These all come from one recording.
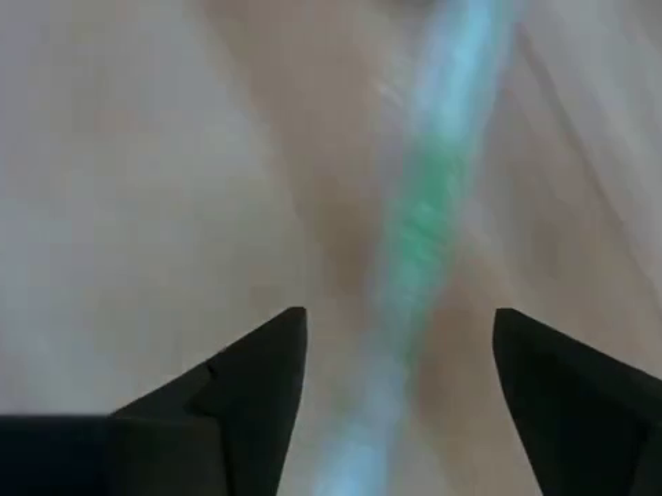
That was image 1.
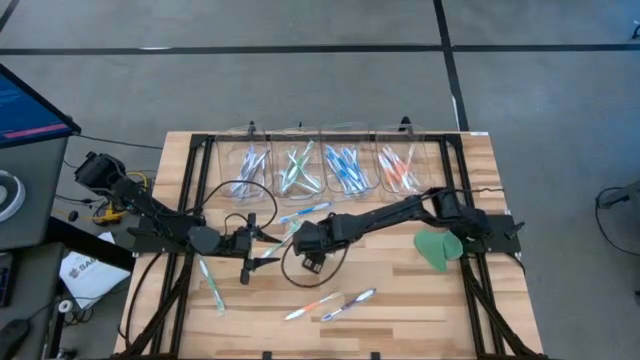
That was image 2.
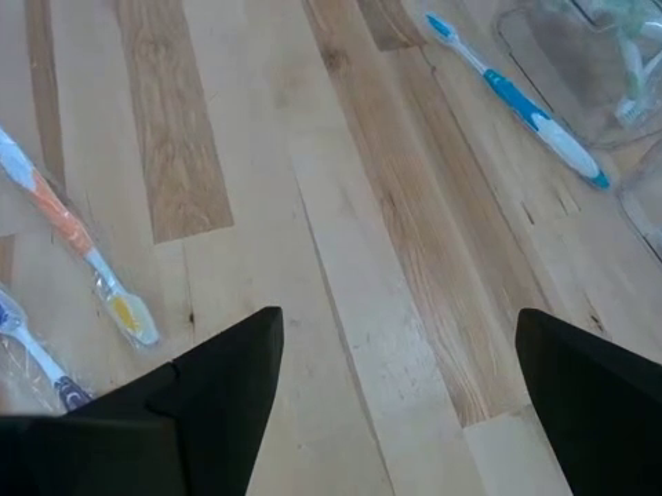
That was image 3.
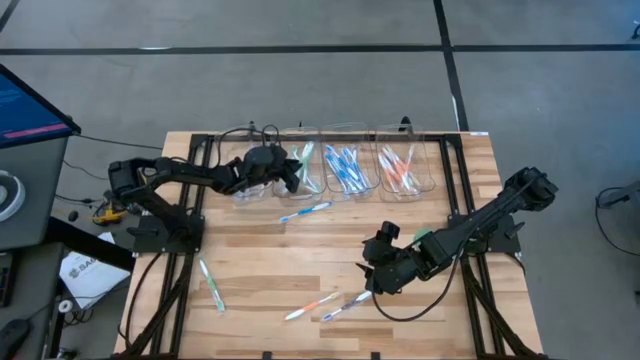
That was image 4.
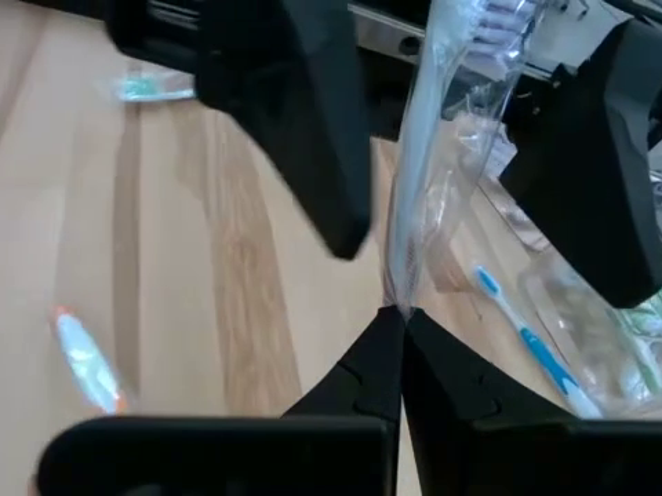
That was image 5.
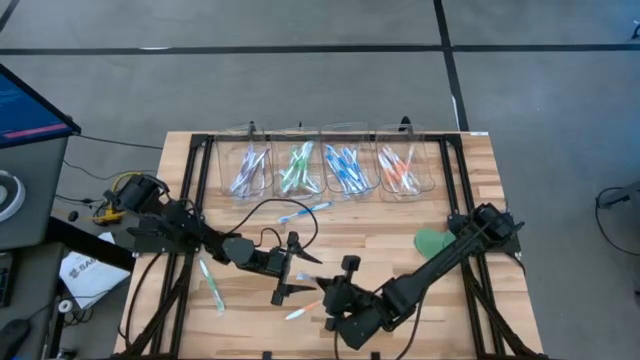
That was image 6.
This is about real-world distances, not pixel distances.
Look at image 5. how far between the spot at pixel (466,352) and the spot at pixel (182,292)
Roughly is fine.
9 in
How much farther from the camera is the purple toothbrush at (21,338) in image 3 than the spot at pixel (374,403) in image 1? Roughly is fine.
4 in
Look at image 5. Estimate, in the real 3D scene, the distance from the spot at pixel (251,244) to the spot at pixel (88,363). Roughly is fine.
5 in
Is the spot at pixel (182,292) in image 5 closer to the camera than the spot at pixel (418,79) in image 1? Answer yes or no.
no
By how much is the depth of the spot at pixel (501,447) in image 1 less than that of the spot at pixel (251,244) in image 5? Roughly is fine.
8 in
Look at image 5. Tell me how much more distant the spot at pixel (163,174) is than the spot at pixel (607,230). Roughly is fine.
9 in
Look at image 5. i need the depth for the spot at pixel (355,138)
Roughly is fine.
3 in
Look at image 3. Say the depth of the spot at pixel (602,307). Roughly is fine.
10 in
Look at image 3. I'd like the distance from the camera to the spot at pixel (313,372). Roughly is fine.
9 in
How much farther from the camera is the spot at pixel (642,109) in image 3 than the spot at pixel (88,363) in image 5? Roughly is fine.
3 in
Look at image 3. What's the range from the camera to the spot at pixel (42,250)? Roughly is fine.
10 in
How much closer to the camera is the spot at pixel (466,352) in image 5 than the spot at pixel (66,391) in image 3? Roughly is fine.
6 in
